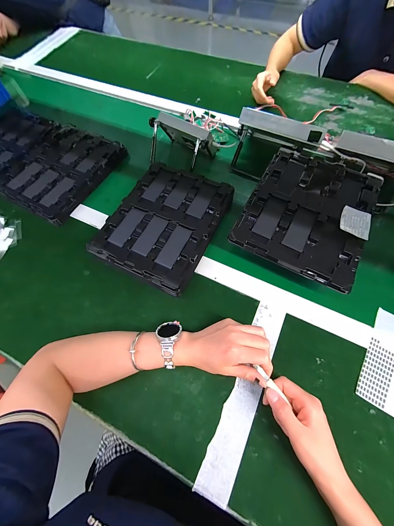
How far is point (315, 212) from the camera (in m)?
0.402
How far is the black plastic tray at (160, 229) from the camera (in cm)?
47.0
